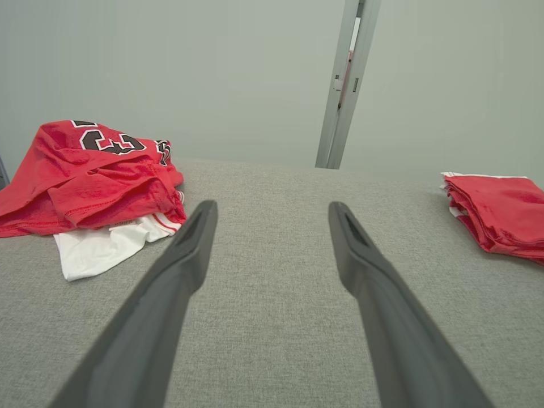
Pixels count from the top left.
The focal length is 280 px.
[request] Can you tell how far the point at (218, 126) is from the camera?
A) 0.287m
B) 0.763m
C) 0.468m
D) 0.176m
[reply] B
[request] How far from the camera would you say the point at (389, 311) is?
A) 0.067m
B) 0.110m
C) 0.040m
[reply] A
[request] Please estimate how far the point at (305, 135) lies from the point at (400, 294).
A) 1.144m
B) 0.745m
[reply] B
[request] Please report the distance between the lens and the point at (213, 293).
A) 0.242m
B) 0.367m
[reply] A
